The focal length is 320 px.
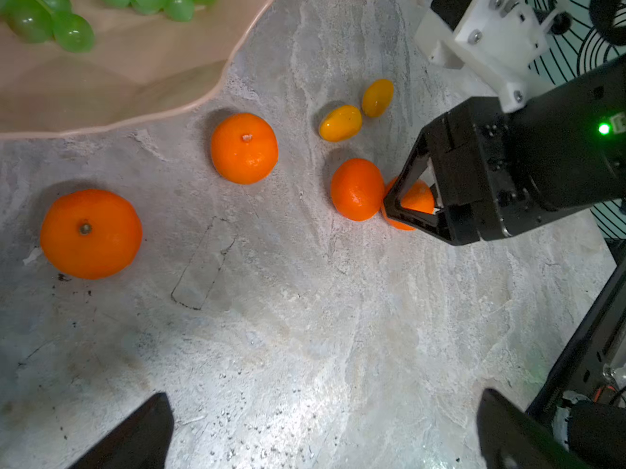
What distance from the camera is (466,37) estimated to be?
0.176 metres

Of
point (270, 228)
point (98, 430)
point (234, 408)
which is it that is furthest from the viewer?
point (270, 228)

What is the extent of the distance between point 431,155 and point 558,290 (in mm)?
284

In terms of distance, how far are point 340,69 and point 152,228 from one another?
0.196m

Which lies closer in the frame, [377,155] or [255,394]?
[255,394]

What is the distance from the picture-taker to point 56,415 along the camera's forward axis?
163mm

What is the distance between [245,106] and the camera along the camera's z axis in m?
0.232

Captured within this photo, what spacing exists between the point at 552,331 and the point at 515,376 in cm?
7.7

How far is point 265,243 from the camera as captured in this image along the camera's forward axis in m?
0.220

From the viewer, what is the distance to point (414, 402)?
0.804 ft

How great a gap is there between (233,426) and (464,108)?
0.675 ft

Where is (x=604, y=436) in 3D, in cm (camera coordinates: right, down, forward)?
(23.7, 15.2, 25.4)

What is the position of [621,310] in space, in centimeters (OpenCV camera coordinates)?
(38.8, 8.8, 38.7)

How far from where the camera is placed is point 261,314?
211 mm

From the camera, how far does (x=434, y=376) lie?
25.7cm

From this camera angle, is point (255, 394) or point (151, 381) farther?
point (255, 394)

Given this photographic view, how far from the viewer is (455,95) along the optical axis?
1.100ft

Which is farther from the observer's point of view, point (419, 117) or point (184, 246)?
point (419, 117)

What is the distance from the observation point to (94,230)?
0.155 m

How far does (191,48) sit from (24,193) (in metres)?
0.114

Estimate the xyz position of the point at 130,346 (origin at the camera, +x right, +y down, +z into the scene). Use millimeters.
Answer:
(-98, 56, 179)

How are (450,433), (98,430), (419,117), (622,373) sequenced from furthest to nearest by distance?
(622,373)
(419,117)
(450,433)
(98,430)

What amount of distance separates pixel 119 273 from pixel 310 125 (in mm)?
162
